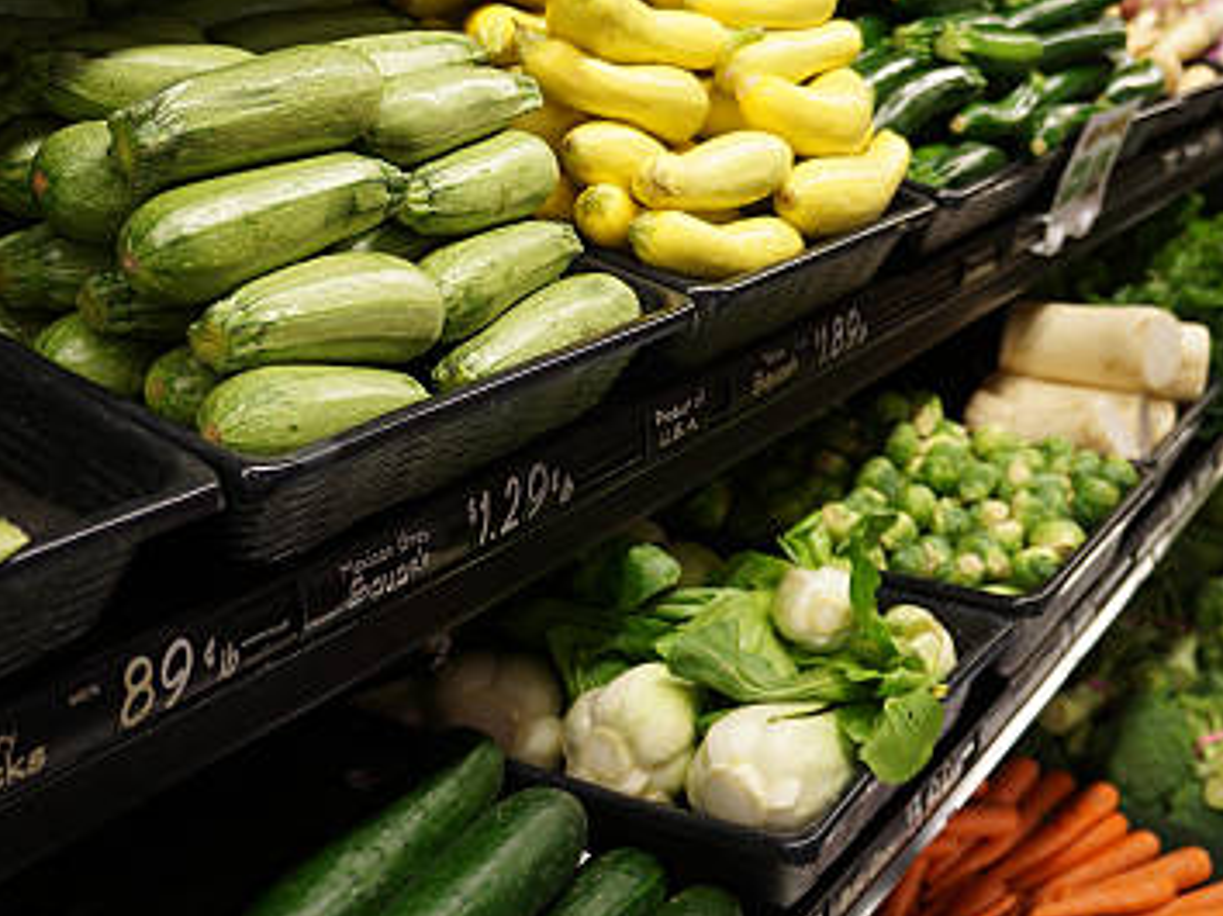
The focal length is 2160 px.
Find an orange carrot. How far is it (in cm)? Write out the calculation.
Position in the image: (1127, 886)
Opposite edges: (1034, 914), (1210, 862)
Size in pixels = √((1210 − 1034)² + (914 − 862)²) = 184 px
Actual size ≈ 15.4 cm
Distance = focal length × actual size / size in pixels = 2160 × 15.4 / 184 = 180.8 cm
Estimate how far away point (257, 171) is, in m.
0.963
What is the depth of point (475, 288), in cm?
102.2
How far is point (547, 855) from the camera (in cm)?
107.5
